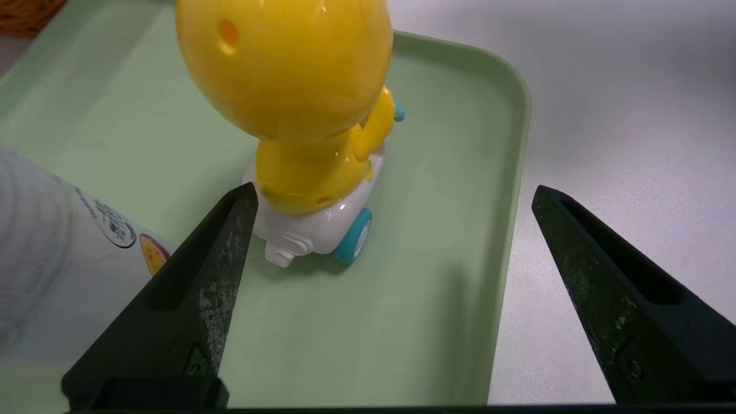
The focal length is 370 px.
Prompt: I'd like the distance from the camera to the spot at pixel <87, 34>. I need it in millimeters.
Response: About 219 mm from the camera.

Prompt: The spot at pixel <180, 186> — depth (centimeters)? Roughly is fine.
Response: I'd say 18 cm.

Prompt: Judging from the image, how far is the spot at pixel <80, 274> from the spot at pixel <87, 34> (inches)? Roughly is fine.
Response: They're about 8 in apart.

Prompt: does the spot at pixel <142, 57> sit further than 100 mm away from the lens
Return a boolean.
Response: true

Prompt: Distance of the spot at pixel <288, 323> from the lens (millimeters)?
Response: I'd say 158 mm.

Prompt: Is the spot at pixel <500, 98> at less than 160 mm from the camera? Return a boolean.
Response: false

